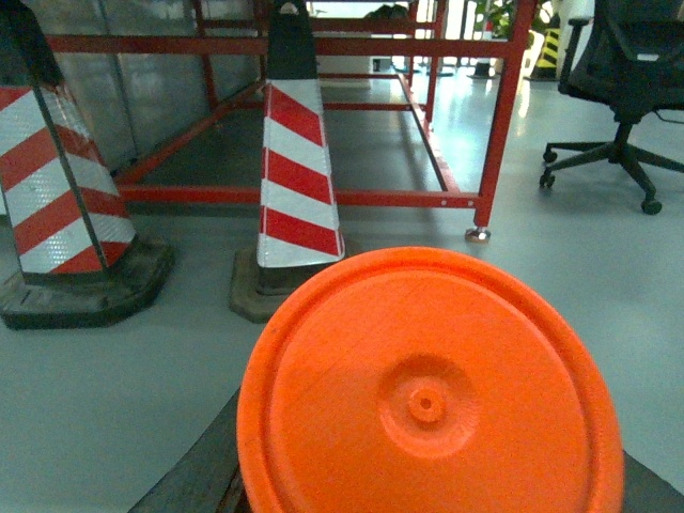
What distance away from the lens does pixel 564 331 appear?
6.4 cm

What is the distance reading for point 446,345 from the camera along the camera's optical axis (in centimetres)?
6.3

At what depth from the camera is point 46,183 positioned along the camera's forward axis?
0.906 m

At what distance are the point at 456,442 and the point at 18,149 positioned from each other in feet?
3.611

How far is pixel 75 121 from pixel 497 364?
1.128 metres

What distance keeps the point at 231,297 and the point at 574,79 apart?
1.516 meters

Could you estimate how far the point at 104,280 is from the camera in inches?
40.07

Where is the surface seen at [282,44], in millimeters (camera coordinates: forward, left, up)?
(851, 136, 444)

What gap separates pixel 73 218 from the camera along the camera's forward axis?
0.942m

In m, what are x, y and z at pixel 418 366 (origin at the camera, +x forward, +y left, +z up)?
(0.063, -0.010, -0.014)

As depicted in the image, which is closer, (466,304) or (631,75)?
(466,304)

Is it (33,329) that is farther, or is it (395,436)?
(33,329)

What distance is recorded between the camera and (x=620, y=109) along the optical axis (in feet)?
5.027

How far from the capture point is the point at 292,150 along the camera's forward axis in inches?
36.74

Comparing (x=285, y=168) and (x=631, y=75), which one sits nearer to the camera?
(x=285, y=168)

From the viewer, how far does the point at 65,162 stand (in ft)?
2.954

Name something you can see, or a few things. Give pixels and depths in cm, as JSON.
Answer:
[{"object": "round orange plastic disc", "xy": [431, 391], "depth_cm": 6.3}]

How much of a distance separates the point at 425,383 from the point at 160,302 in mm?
1127
